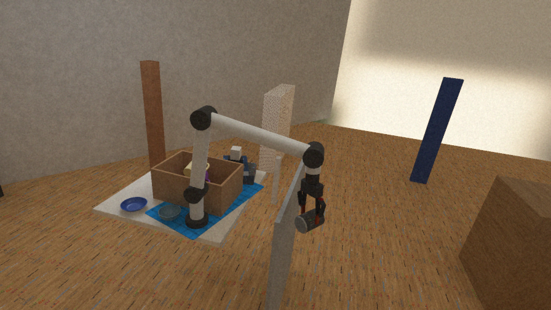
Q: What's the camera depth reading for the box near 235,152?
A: About 5.2 feet
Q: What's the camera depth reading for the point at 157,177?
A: About 4.4 feet
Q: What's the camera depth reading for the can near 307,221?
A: About 3.6 feet
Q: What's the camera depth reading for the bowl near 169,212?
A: About 4.3 feet
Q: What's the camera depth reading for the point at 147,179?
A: About 5.2 feet
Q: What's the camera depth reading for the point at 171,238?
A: About 7.5 feet
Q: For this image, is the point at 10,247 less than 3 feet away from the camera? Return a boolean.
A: False
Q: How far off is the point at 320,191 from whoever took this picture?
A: About 3.5 feet
